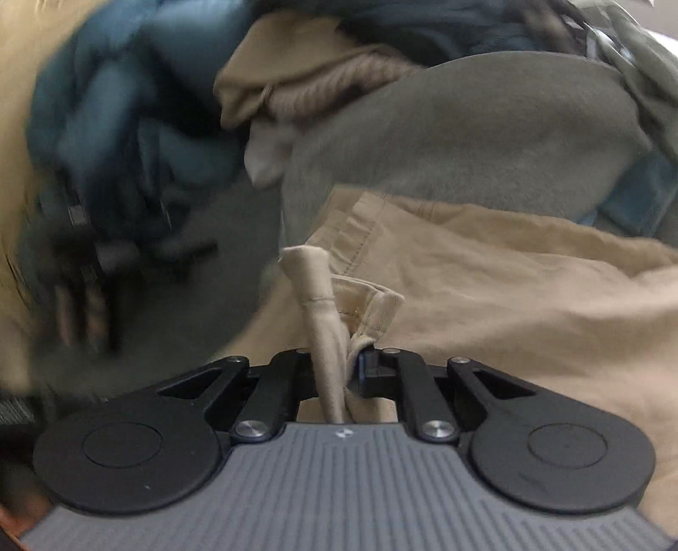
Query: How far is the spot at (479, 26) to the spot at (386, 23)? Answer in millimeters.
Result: The segment joining the spot at (479, 26) and the spot at (386, 23) has a length of 93 millimeters.
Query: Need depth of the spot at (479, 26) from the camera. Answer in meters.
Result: Along the camera's viewing axis, the spot at (479, 26) is 0.221 meters out.
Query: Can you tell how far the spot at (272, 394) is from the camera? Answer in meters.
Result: In camera coordinates, the spot at (272, 394) has a depth of 0.072 meters.
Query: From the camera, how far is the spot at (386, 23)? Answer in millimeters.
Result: The spot at (386, 23) appears at a camera distance of 247 millimeters.
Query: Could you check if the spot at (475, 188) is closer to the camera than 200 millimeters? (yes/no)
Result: No.
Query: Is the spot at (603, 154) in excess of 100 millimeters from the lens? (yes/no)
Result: Yes.
